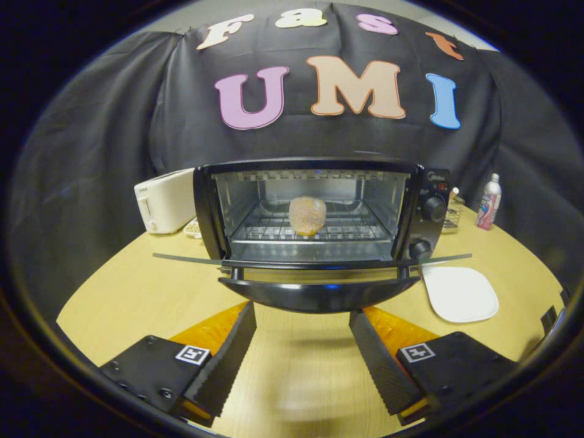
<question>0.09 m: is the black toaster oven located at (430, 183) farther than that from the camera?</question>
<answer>yes</answer>
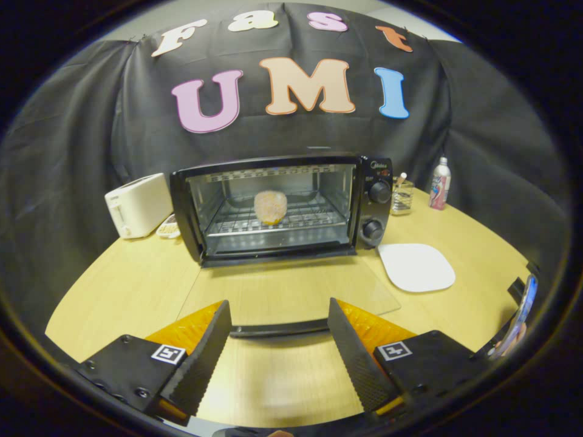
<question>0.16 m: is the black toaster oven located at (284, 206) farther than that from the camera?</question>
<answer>yes</answer>
